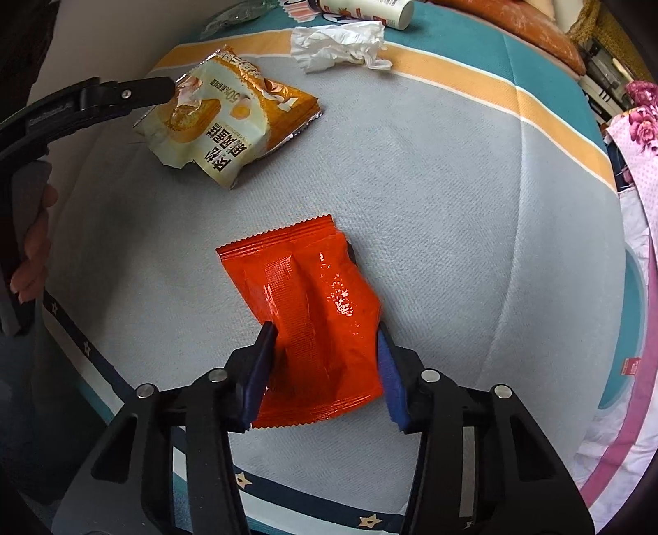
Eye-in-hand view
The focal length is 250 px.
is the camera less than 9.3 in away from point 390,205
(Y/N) Y
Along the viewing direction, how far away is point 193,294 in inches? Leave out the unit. 5.5
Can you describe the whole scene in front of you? Two black gripper jaws reach in from the bottom, on either side of a shiny red packet lying on a grey padded fabric surface with teal, orange and navy bands. Farther back are a gold and cream packet, a crumpled white tissue and part of a white cylindrical container. At the left, someone's fingers are holding a black device, and pink and white fabric with flowers shows at the right.
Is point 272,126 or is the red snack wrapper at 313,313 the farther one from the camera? point 272,126
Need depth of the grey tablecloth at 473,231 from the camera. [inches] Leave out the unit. 5.0
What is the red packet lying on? The grey fabric surface
